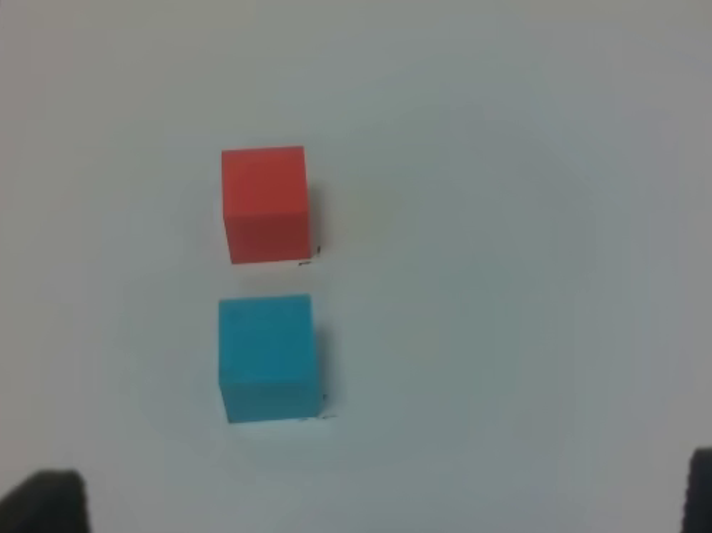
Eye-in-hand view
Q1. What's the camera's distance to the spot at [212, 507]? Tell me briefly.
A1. It's roughly 0.359 meters from the lens.

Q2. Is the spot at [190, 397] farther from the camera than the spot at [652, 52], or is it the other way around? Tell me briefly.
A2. It's the spot at [652, 52].

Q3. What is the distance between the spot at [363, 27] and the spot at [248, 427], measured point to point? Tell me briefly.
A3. Roughly 0.273 meters.

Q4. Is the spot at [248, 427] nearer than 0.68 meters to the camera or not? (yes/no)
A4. Yes

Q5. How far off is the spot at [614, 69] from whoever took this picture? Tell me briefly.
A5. It's 0.516 meters away.

